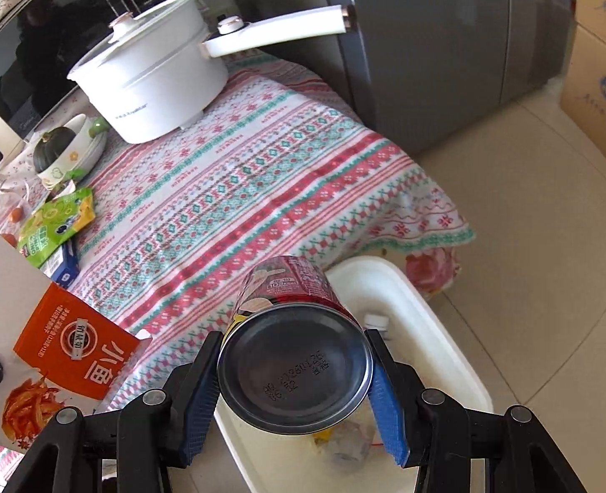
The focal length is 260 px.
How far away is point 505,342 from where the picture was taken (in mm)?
417

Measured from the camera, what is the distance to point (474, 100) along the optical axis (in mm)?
548

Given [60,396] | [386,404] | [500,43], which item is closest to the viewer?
[386,404]

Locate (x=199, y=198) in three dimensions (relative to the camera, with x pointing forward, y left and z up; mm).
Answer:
(328, 118, 55)

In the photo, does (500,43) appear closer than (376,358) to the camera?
No

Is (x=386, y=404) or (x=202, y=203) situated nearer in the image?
(x=386, y=404)

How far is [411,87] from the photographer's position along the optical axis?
455mm

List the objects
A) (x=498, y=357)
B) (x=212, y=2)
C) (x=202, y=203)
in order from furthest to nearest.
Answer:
(x=212, y=2), (x=498, y=357), (x=202, y=203)

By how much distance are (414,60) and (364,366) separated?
1.665ft

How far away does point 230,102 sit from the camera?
419 millimetres

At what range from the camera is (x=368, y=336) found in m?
0.106

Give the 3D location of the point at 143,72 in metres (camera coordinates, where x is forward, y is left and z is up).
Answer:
(0.312, 0.210, 0.234)

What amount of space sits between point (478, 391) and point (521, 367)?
301mm

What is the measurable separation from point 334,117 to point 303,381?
1.019 ft

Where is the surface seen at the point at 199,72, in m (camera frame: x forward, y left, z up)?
(0.373, 0.150, 0.257)

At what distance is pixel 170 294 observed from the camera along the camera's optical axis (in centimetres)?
27.2

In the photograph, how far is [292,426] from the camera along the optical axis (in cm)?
9.6

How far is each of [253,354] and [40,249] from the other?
1.460ft

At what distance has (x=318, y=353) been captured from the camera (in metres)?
0.099

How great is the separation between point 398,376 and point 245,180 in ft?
0.904

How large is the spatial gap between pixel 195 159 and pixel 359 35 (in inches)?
11.54

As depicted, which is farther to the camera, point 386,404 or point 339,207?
point 339,207

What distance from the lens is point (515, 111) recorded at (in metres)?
0.634
